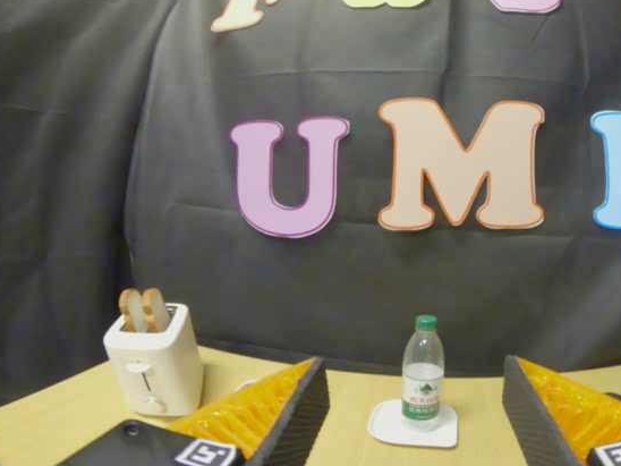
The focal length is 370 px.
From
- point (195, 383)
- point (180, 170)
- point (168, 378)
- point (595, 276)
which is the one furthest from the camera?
point (180, 170)

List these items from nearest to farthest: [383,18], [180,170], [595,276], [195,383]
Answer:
1. [195,383]
2. [595,276]
3. [383,18]
4. [180,170]

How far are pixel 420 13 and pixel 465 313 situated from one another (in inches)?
31.44

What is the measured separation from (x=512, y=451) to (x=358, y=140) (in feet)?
2.360

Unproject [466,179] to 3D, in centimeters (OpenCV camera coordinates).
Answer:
(31.3, -12.6, 70.0)

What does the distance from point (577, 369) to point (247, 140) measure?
0.976 m

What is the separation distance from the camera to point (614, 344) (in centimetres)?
60.0

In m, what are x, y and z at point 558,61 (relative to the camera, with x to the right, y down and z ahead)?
(0.527, -0.455, 0.615)

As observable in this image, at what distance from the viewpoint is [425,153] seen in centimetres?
72.1

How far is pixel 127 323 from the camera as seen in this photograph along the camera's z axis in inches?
20.54

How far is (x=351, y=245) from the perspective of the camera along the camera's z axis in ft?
2.558

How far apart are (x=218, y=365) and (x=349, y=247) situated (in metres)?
0.402

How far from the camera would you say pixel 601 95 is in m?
0.593

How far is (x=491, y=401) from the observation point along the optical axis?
534mm

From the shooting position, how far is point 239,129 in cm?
84.0

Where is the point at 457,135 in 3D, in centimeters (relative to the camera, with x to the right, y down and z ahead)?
(29.5, -23.4, 70.1)

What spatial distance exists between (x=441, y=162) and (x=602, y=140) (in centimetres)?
38.3

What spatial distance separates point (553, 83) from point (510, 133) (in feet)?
0.600

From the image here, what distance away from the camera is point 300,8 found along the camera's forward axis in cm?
78.4

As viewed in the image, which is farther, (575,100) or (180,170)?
(180,170)

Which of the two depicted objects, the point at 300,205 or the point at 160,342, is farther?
the point at 300,205

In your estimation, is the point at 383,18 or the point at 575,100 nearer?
the point at 575,100

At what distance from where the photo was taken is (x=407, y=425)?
1.558 feet
